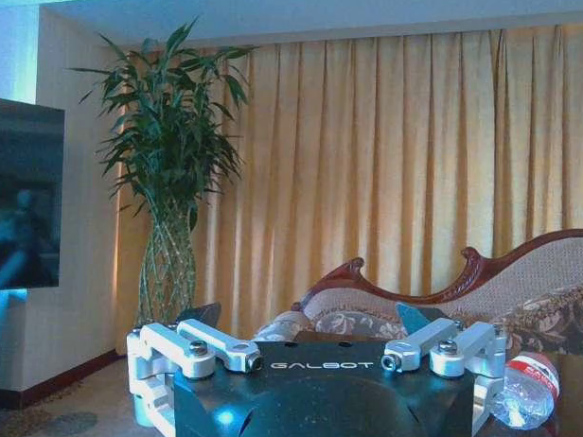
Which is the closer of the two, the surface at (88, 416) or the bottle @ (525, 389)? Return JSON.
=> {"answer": "bottle @ (525, 389)"}
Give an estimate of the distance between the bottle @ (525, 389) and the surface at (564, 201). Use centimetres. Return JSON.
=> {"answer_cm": 236.4}
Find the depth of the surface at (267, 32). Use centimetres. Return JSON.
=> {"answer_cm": 241.8}
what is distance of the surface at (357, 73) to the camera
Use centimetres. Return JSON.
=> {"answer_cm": 256.7}
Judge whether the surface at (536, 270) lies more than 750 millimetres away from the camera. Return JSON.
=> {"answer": true}
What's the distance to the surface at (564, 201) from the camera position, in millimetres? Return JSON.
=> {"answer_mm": 2317}
